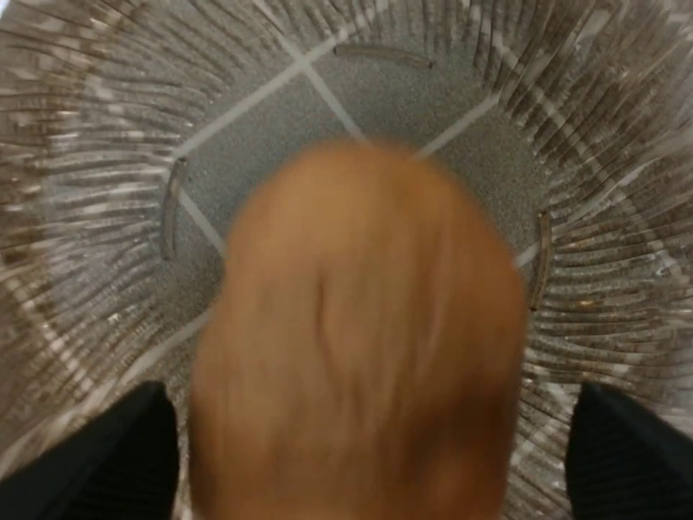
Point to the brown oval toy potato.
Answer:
(358, 325)

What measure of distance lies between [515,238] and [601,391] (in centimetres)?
7.1

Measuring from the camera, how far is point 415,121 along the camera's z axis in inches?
6.93

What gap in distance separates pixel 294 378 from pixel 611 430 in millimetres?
50

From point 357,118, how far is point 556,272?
6.8 centimetres

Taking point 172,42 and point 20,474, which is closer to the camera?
point 20,474

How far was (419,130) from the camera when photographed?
175mm

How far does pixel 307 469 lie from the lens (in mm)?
102

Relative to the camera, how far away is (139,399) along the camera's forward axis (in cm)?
10.6

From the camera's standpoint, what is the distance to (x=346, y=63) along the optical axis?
0.18 meters

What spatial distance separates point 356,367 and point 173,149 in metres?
0.09

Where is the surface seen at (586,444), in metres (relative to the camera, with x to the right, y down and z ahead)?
(0.040, 0.031, 0.109)

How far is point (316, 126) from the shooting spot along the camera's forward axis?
0.17 metres

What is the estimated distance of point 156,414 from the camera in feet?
0.35

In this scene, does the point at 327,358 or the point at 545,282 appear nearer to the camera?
the point at 327,358

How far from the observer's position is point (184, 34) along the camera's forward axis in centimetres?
16.8

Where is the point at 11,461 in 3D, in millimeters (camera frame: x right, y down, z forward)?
(-74, 44, 145)
